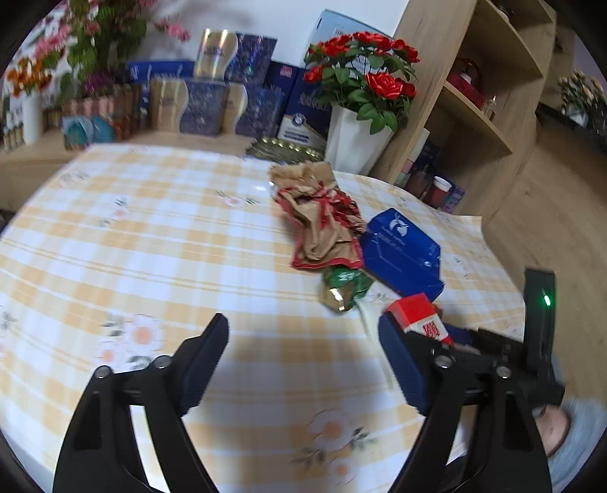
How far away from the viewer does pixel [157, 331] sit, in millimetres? It's roughly 162 millimetres from the lens.
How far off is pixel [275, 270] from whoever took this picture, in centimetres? Its depth is about 25.8 centimetres.
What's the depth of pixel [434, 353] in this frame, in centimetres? That's 7.2 centimetres.
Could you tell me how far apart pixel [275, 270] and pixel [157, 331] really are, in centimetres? I'd say 14.1 centimetres.
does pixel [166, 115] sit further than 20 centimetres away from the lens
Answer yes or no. Yes.
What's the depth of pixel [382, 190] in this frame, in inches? The camera is 22.2 inches from pixel [382, 190].
